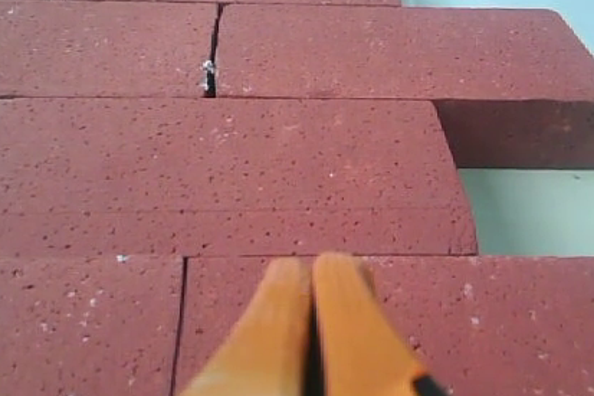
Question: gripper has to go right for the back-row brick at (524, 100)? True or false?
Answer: True.

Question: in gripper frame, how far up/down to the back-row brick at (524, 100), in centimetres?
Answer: Down 5.6 cm.

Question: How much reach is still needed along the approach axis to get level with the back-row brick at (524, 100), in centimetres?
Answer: ~27.5 cm.

